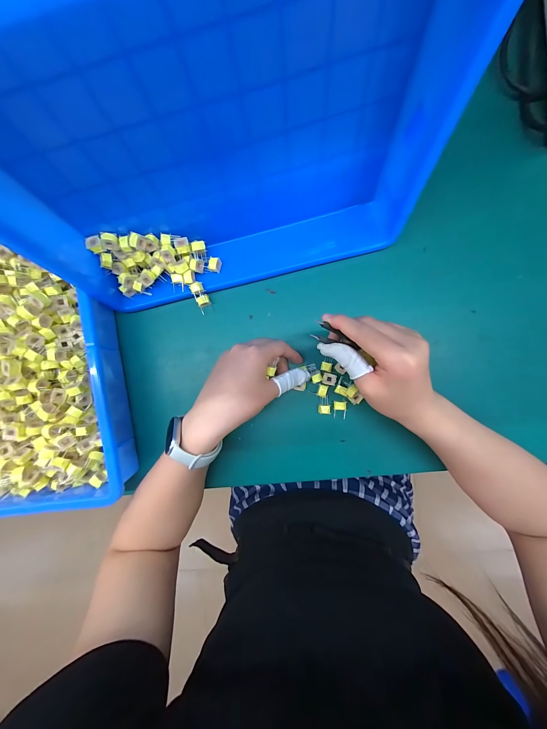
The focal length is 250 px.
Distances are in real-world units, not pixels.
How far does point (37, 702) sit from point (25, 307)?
33.5cm

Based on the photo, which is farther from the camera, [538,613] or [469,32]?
[538,613]

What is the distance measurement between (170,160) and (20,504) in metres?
0.432

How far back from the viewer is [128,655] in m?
0.249

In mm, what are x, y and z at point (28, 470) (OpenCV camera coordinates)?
(-286, 124, 294)

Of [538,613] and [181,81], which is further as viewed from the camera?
[538,613]

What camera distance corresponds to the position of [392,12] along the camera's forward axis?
0.165m

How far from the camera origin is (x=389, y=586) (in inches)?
14.25

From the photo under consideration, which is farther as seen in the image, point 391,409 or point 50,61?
point 391,409

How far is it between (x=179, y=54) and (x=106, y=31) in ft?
0.135

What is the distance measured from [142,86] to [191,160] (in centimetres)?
5.8

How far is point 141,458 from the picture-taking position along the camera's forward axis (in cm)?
34.9

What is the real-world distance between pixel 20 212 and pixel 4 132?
5.5 centimetres

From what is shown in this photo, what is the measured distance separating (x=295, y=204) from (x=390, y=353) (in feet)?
0.670

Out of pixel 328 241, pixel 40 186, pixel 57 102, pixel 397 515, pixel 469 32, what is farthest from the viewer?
pixel 397 515

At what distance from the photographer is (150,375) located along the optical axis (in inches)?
13.59

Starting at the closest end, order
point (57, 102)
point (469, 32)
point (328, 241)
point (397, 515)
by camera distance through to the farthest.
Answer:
1. point (469, 32)
2. point (57, 102)
3. point (328, 241)
4. point (397, 515)

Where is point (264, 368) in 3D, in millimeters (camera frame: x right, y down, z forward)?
(-10, 4, 269)

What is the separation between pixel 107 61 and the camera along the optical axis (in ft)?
0.514

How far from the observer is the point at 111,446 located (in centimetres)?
28.8

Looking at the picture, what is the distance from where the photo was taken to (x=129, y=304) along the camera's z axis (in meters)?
0.330

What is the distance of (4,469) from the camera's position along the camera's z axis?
281 mm

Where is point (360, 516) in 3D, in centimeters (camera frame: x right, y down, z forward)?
(13.6, 23.8, 39.2)
